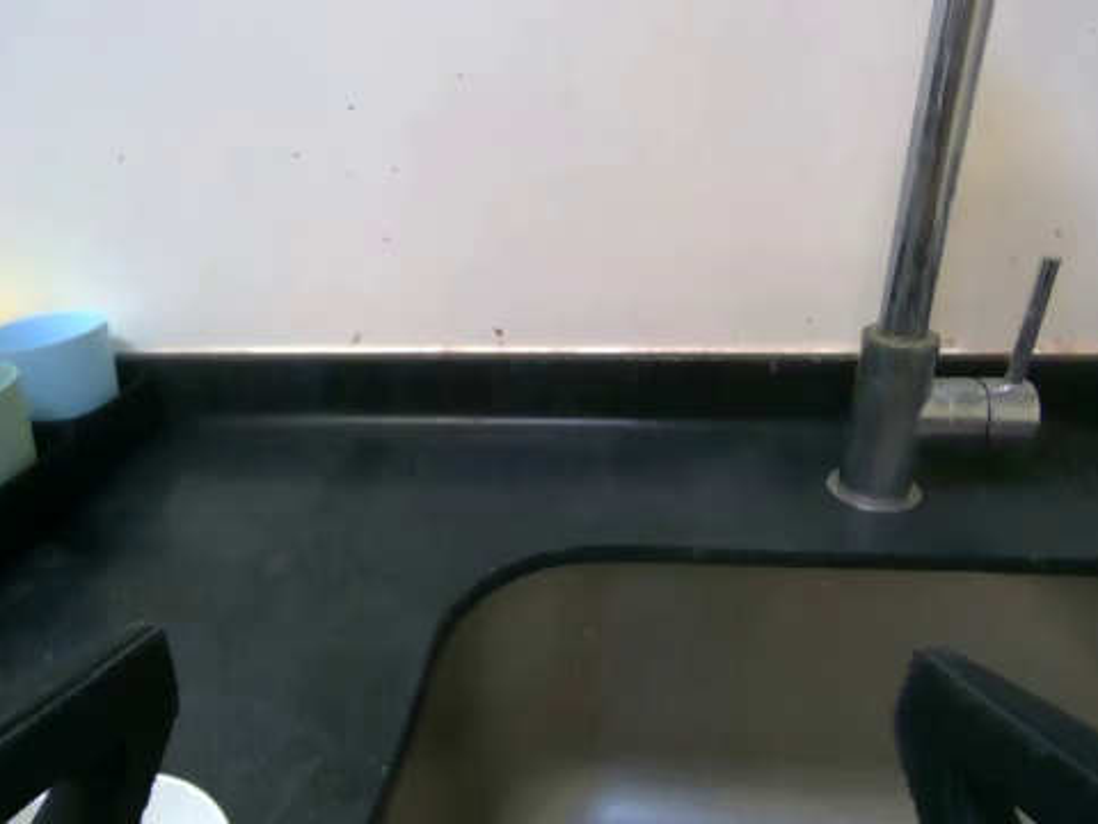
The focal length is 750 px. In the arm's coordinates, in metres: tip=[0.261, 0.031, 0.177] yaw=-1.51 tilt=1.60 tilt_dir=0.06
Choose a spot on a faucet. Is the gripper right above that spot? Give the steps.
Faucet: at (920, 252)
Where the gripper would land: below the image
Error right in the image ≈ 0.171 m
Error up in the image ≈ 0.274 m
Image right, in the arm's axes = (cos(yaw), sin(yaw)) = (cos(-1.51), sin(-1.51)) = (0.061, -0.998)
Image up, in the arm's axes = (-sin(yaw), cos(yaw)) = (0.998, 0.061)
Move = error right · image right + error up · image up = 0.171 · (0.061, -0.998) + 0.274 · (0.998, 0.061) = (0.284, -0.154) m
Goal = tip + move = (0.261, 0.031) + (0.284, -0.154) = (0.545, -0.123) m
Distance to move = √(0.284² + (-0.154)²) = 0.323 m
Lined up (within 0.02 m)? 0.323 ≥ 0.02, so no
